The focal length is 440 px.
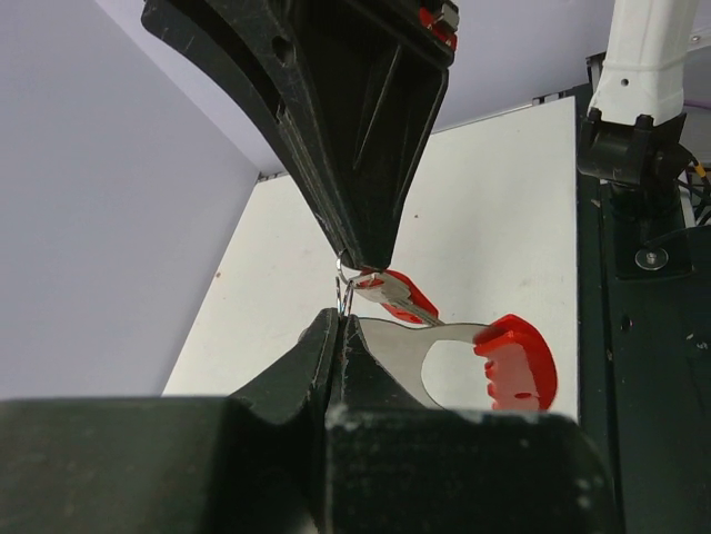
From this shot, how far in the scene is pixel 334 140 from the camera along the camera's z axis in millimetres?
148

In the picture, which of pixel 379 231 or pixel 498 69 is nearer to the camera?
pixel 379 231

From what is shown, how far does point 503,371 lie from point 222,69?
0.493 ft

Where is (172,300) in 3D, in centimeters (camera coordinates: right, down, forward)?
(-35.2, 5.6, 84.9)

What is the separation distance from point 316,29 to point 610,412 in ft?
1.447

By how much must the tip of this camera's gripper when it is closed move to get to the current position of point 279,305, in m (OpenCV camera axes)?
(-0.125, 0.041, 0.618)

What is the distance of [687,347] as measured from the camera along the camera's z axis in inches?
16.27

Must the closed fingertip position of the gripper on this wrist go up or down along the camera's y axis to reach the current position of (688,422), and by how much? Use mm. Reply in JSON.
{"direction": "down", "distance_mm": 116}

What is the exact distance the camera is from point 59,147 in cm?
70.2

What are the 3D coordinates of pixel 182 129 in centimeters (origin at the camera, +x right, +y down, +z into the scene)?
(-35.7, -29.7, 90.8)

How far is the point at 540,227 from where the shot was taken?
0.572 metres

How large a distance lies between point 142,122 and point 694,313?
2.970ft

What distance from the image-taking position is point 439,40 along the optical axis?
0.156 meters

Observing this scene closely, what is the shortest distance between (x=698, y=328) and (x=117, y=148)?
889mm

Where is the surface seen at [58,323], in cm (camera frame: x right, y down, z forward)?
(-46.1, 8.0, 67.5)

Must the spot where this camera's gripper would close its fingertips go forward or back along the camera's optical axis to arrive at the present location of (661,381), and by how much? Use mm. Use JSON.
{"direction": "forward", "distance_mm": 261}

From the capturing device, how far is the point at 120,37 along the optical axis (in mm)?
809

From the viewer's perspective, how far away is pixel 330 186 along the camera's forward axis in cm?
15.1

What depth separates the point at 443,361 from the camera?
1.783 ft

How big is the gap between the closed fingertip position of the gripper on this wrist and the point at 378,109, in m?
0.076

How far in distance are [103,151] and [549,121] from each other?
746 millimetres

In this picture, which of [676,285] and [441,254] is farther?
[441,254]

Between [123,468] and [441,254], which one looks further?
[441,254]

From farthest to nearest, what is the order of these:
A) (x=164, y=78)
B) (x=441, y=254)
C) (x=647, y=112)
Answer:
(x=164, y=78) → (x=441, y=254) → (x=647, y=112)

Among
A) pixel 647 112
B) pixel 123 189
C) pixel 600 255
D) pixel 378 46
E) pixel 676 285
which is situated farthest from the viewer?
pixel 123 189

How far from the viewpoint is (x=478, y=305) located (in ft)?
1.837

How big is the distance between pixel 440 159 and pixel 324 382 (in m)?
0.709
